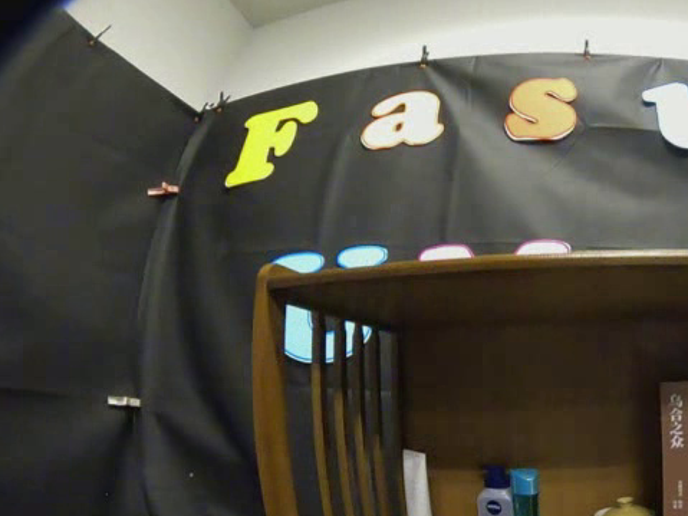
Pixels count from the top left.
Question: distance from camera to the spot at pixel (x=664, y=99), in cm?
Answer: 108.4 centimetres

Question: distance from camera to the spot at pixel (x=513, y=163), in cm?
Answer: 116.8 centimetres

Question: distance from camera to the spot at pixel (x=339, y=263), in cm?
Answer: 123.7 centimetres

Question: distance from camera to the spot at pixel (x=427, y=74), in cm?
Answer: 145.3 centimetres

Question: distance from camera to the spot at pixel (x=285, y=452), in cm?
Answer: 39.8 centimetres

Question: distance from camera to the spot at pixel (x=507, y=148), in cm?
Answer: 119.5 centimetres

